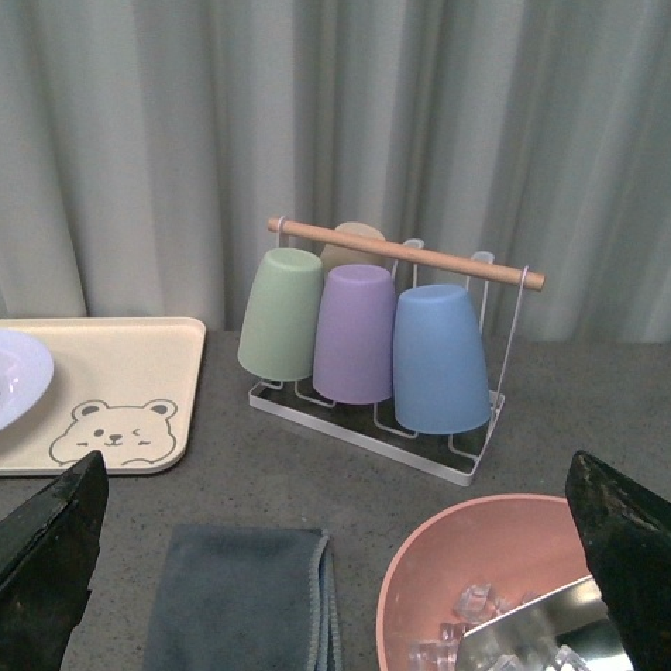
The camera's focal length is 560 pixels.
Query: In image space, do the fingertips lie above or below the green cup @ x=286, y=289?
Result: below
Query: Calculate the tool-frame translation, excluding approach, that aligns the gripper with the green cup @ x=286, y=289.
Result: 0.003 m to the left, 0.136 m down
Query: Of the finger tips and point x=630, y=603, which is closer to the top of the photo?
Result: the finger tips
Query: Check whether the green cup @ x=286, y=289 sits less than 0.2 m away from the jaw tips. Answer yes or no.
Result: no
